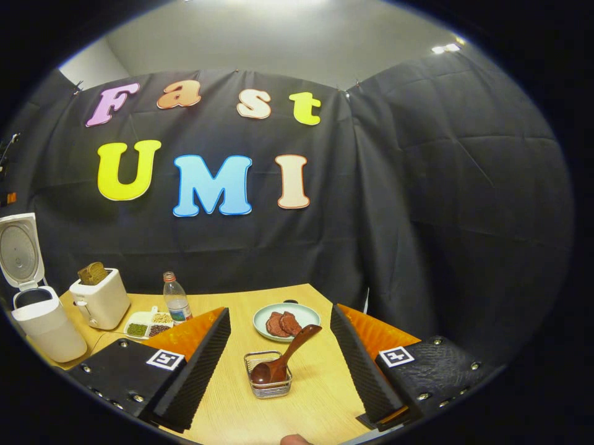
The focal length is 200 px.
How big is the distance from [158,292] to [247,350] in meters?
0.606

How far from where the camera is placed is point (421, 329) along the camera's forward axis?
26.00 inches

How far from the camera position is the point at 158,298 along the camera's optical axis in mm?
578

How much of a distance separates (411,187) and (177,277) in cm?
114.0

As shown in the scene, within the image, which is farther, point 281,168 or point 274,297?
point 281,168

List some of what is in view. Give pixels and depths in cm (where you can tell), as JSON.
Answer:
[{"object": "white rice cooker", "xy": [43, 327]}, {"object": "small wire chopstick holder", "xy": [268, 377]}, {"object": "toaster", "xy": [99, 298]}, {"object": "water bottle", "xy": [177, 300]}, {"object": "plate", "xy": [306, 314], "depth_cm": 56.5}, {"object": "wooden spoon", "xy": [283, 357], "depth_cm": 27.0}]

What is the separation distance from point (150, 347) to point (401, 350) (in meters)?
0.121

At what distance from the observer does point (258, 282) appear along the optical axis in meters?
0.884

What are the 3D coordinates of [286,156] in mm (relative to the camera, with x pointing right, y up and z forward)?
(-47, 356, 907)

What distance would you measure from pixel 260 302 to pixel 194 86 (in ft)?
3.930

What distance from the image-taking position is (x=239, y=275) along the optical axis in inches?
33.58

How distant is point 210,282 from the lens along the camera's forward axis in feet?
2.639

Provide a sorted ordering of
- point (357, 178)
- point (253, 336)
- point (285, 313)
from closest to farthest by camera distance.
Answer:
point (253, 336)
point (285, 313)
point (357, 178)

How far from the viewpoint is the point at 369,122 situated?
940mm

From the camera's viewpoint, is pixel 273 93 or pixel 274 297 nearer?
pixel 274 297

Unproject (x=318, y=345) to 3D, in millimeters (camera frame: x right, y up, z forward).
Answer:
(65, -360, 423)

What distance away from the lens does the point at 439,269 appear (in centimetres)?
65.6

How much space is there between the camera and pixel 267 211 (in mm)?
889
